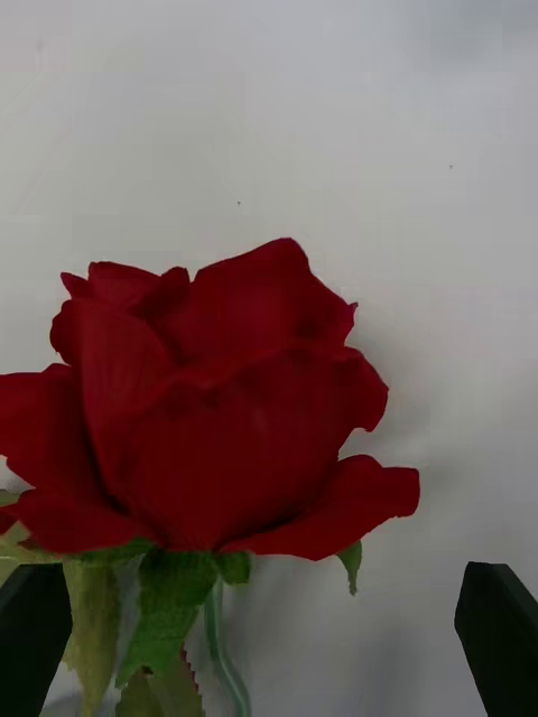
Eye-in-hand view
**Which sits in front relative to the camera, the spot at x=386, y=3 or the stem at x=225, y=661?**
stem at x=225, y=661

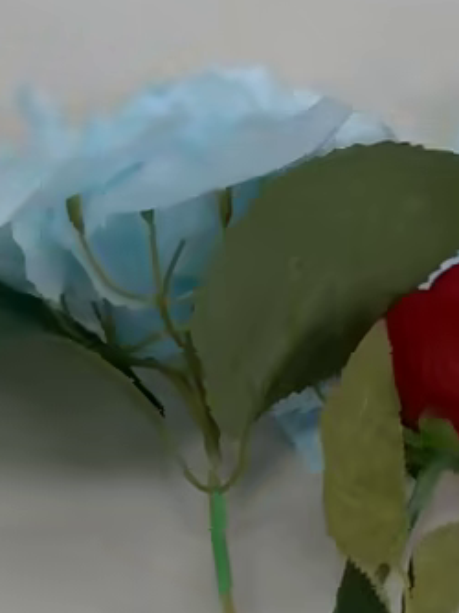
**Which sits in front relative to the camera, the spot at x=417, y=323 or the blue hydrangea at x=171, y=202?**
blue hydrangea at x=171, y=202

